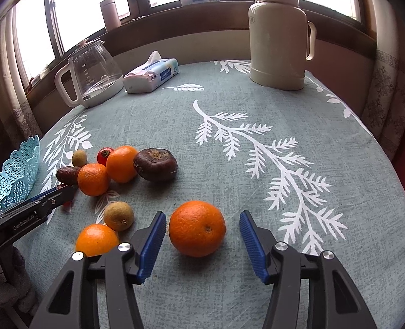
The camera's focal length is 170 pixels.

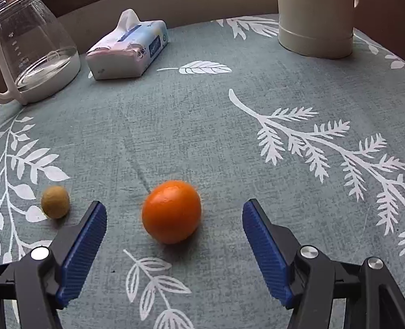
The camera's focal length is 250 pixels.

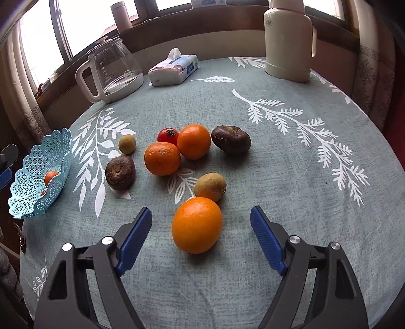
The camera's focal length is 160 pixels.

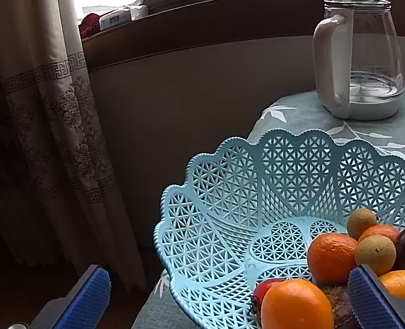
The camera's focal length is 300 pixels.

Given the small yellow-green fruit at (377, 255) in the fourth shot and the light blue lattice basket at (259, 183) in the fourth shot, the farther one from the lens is the light blue lattice basket.
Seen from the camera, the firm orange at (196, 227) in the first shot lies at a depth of 10 cm.
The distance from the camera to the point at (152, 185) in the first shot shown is 16 cm.
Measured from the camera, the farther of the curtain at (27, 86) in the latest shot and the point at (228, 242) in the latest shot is the curtain at (27, 86) in the latest shot.
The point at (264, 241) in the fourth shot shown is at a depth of 23 cm.
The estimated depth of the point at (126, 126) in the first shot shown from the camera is 25 cm.
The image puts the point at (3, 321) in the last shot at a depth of 103 cm.
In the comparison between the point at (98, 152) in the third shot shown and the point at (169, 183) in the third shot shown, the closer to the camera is the point at (169, 183) in the third shot shown.
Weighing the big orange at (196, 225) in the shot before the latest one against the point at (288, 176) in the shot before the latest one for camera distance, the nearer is the big orange at (196, 225) in the shot before the latest one.
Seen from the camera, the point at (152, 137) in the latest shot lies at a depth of 91 cm.
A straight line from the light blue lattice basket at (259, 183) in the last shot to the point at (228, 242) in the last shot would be 6 cm long.
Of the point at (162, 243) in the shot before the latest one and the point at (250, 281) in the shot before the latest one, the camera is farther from the point at (162, 243) in the shot before the latest one.
